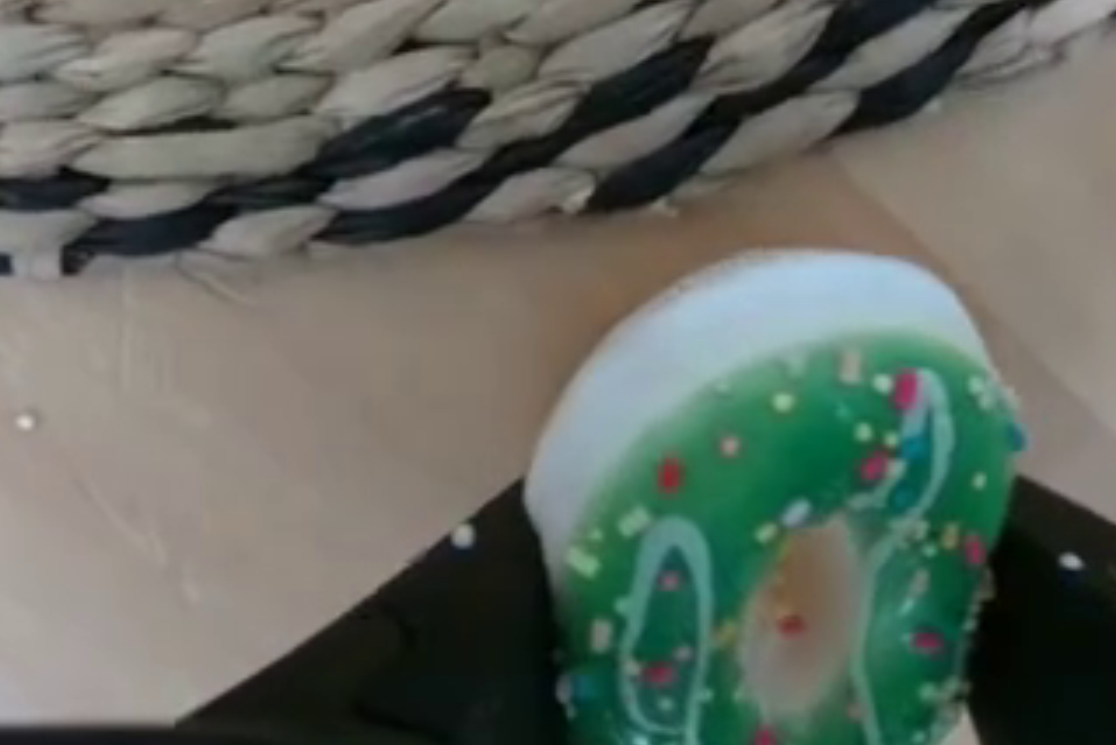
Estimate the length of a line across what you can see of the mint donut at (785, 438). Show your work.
Real size ≈ 3.5 cm
Edge pixels: (531, 511), (975, 608)
Apparent size = √((975 − 531)² + (608 − 511)²) = 454 px
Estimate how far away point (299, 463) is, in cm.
10.0
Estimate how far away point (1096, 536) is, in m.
0.085
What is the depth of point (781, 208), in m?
0.093
